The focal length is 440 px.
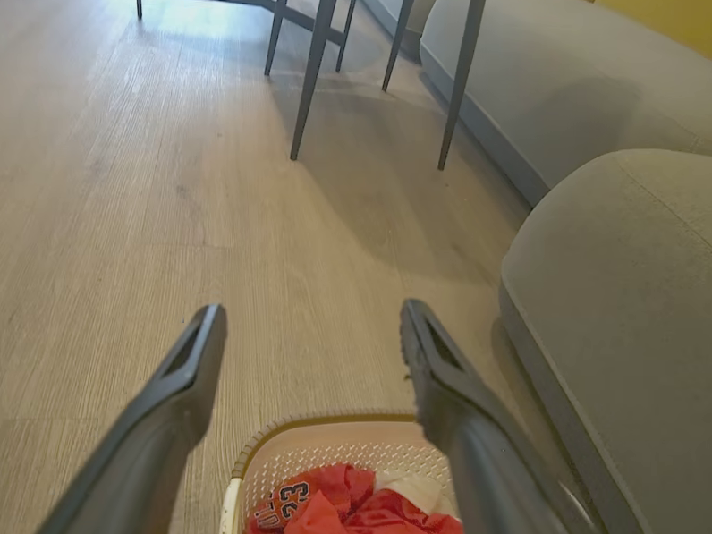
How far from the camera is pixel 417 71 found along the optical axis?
5.415 feet

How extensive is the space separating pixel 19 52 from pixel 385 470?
1.414m

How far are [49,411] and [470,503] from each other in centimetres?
58.1

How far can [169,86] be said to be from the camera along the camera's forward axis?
114.3 centimetres

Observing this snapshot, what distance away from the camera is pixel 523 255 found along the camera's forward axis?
25.29 inches

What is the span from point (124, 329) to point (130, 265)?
13.1 centimetres

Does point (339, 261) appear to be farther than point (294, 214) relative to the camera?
No

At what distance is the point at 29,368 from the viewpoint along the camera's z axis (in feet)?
1.709

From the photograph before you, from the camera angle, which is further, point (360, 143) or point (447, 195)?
point (360, 143)

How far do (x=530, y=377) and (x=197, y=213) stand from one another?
2.065ft

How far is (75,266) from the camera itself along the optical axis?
652mm

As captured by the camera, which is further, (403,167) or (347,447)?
(403,167)

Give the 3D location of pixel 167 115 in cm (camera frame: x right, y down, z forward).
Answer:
(-46.2, -37.2, 103.2)

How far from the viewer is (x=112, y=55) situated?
1203 mm

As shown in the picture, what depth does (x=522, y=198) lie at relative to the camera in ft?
3.707

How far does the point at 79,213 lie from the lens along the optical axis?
2.413 ft

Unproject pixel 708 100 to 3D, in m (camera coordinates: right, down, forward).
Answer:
(0.641, -0.303, 0.809)

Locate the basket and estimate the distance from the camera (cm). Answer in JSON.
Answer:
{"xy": [327, 429], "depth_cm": 41.5}
